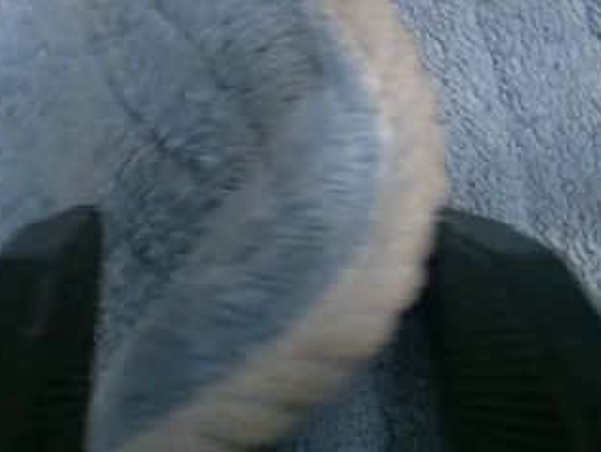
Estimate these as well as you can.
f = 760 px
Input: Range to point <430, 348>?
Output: 9.4 cm, roughly.
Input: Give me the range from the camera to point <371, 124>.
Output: 9.6 cm.
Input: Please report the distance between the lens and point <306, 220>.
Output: It's roughly 9.2 cm from the lens.
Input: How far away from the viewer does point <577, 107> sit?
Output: Approximately 9.7 cm.
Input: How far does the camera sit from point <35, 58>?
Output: 11.6 cm.
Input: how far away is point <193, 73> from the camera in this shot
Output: Close to 10.1 cm.
